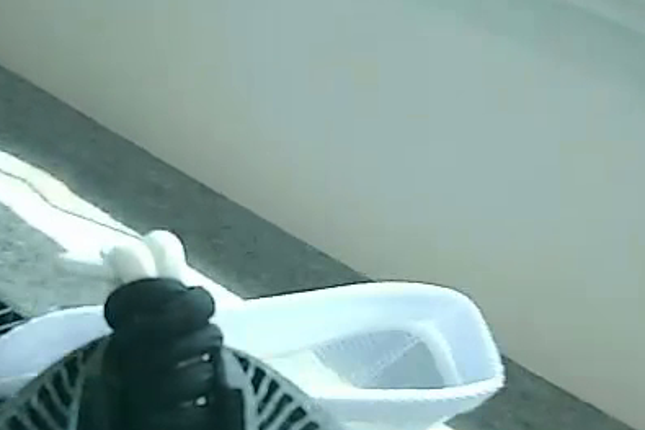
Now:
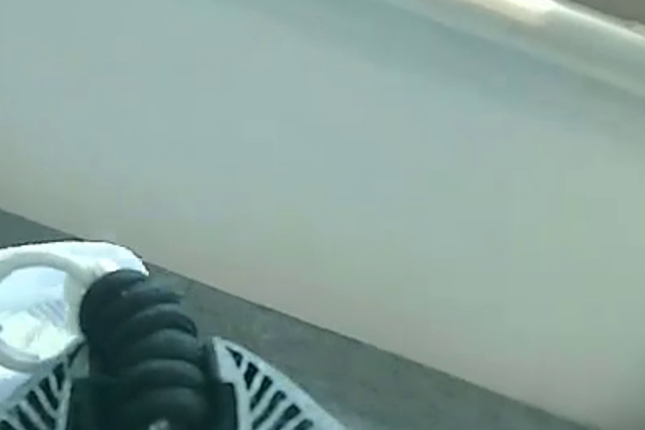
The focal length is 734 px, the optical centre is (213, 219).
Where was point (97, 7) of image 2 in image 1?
[385, 38]
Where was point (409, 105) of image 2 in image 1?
out of view
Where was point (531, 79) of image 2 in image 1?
out of view
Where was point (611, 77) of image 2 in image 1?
out of view
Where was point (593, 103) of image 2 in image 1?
out of view
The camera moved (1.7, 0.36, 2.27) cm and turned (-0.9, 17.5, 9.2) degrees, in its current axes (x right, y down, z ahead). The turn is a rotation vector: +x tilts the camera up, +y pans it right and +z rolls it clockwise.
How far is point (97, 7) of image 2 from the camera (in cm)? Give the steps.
Match in image 1: (385, 38)
Lens distortion: small
Corrected for the turn = (385, 38) rotated by (0.9, -17.5, -9.2) degrees = (127, 22)
Parallax in x = 127 − 97 = 30 px
Pixels from centre = 127 − 213 = -86 px
Depth = (focal length × move right − pixels from centre × move ahead) ÷ parallax = (734 × 1.7 − (-86) × 2.27) ÷ 30 = (1247.8 − (-195.22)) ÷ 30 = 1443.02 ÷ 30 = 48.1 cm
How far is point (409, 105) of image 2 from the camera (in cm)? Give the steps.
Match in image 1: out of view, so can't triangulate
Depth by eye ≈ 47.1 cm
